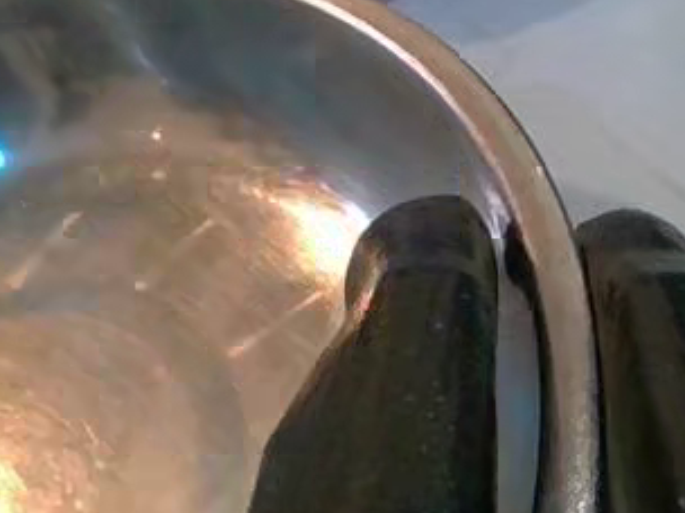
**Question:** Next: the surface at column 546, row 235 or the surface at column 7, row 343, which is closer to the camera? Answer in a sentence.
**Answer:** The surface at column 546, row 235 sits closer.

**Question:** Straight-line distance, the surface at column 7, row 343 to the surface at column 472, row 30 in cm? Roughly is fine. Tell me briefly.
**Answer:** Best guess: 10 cm.

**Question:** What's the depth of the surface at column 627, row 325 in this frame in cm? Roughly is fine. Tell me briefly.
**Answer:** About 7 cm.

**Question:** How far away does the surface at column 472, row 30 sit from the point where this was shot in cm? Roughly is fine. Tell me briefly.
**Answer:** Approximately 18 cm.

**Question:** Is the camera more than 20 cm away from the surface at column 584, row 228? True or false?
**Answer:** false

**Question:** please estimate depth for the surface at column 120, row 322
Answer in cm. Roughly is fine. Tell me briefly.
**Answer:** Somewhere near 15 cm.

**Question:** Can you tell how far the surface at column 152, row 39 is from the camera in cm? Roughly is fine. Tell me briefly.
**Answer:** 16 cm.

